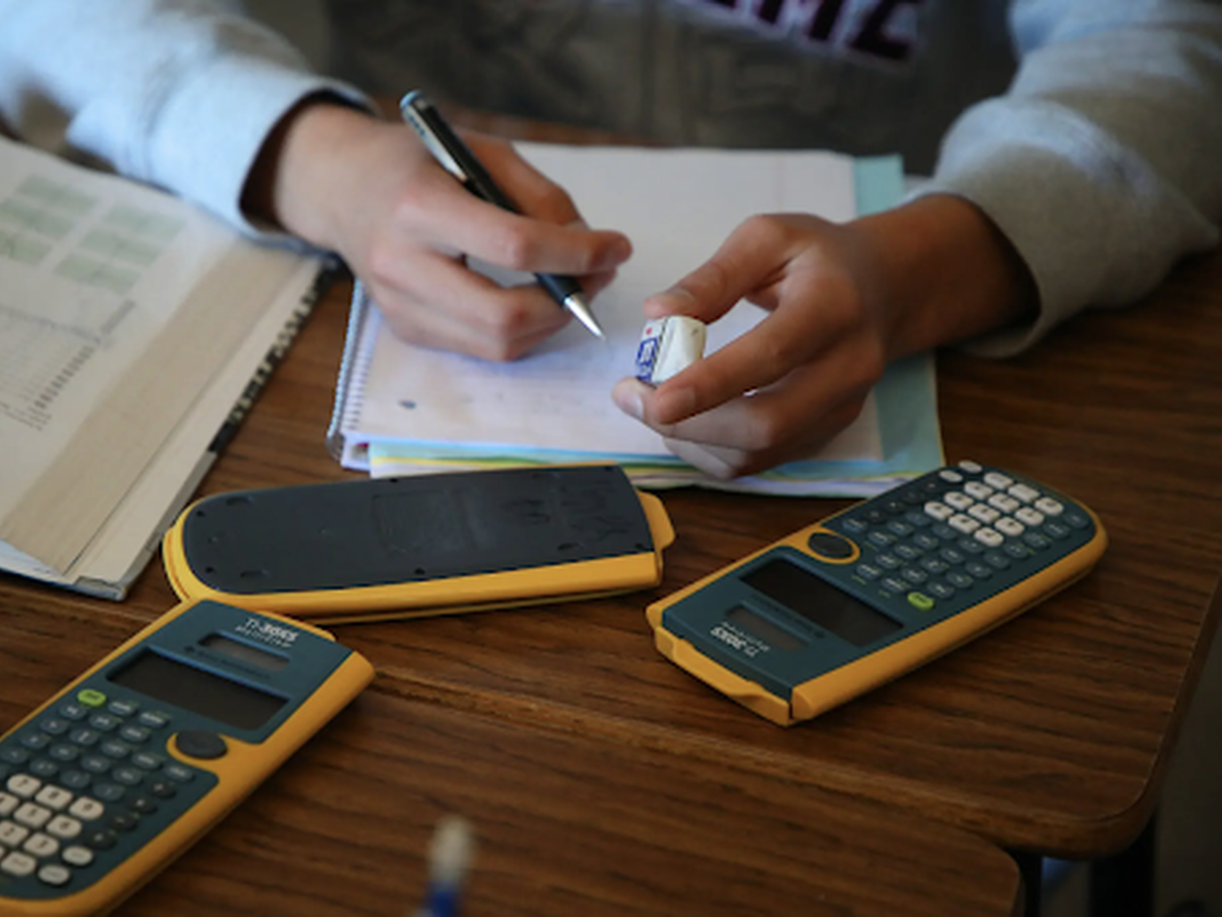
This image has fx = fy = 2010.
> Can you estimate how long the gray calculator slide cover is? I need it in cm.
16.6 centimeters
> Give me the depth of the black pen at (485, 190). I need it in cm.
84.4 centimeters
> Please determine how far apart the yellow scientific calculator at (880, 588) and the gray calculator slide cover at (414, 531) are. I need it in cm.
16.6 centimeters
